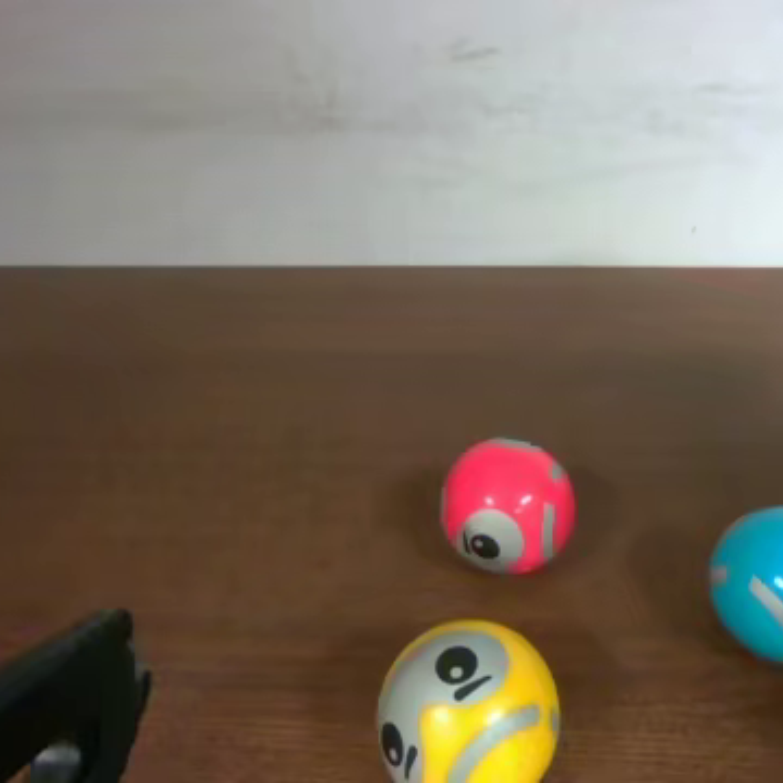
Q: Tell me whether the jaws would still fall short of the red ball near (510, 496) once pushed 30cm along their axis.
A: no
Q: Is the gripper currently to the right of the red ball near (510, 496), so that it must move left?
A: no
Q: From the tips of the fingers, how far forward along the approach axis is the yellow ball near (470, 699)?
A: 73mm
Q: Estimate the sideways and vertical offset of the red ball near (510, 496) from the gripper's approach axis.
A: right 10mm, then down 94mm
